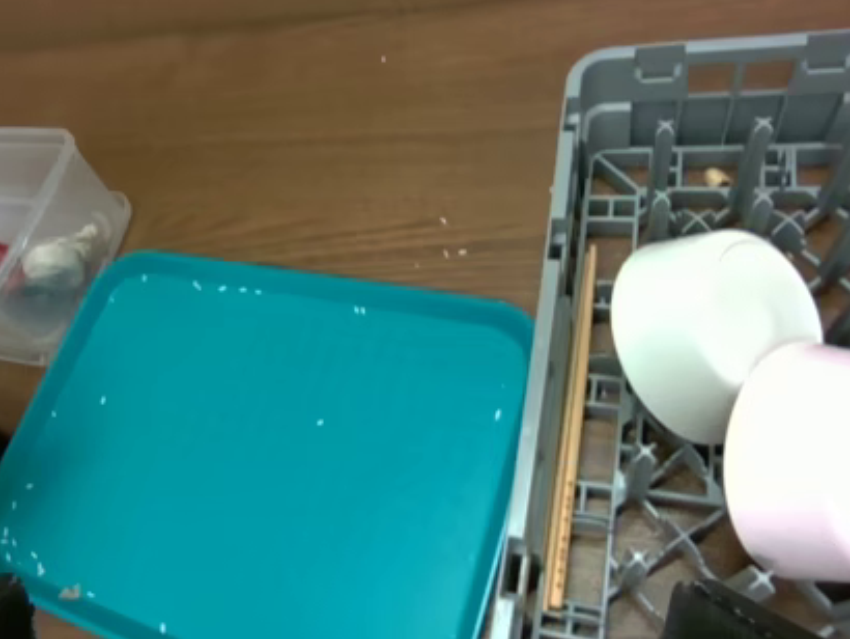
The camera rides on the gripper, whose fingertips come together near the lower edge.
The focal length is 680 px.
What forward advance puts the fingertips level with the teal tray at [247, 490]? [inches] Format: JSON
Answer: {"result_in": 13.3}
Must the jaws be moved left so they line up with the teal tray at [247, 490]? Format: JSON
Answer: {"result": true}
